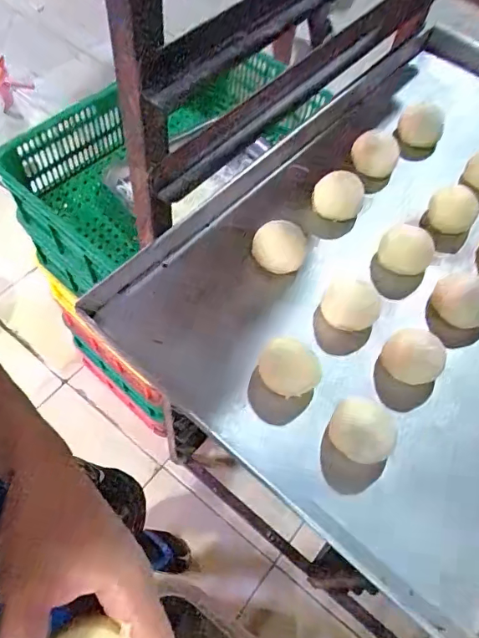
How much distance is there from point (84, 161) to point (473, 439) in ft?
2.967

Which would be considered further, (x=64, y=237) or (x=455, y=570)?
(x=64, y=237)

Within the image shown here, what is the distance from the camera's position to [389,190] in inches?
25.15

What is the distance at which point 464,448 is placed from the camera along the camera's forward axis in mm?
452

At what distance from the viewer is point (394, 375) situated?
0.473 meters

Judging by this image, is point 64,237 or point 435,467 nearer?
point 435,467

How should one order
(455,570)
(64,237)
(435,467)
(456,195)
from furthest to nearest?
(64,237) > (456,195) > (435,467) > (455,570)

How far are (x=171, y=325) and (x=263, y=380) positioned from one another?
0.377 ft

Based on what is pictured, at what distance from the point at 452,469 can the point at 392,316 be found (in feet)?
0.530

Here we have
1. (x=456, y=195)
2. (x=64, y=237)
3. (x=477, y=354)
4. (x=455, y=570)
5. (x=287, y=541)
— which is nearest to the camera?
(x=455, y=570)

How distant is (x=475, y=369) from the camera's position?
1.613ft

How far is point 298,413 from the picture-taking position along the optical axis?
442 millimetres

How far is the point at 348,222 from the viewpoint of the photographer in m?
0.573

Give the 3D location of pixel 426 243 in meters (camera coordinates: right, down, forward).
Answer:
(0.207, -0.082, 0.541)

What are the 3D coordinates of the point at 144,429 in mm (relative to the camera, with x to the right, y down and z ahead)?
(-281, 325, 1357)

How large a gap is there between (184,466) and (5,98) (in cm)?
171.9

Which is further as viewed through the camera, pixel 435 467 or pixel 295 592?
pixel 295 592

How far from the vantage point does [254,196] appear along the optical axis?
59.7 centimetres

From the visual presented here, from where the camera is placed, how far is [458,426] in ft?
1.513

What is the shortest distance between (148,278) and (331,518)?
30.8 cm

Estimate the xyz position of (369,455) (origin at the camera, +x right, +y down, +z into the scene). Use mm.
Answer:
(116, 122, 420)

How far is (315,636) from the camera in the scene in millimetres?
1180

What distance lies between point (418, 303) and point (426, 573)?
0.266 meters
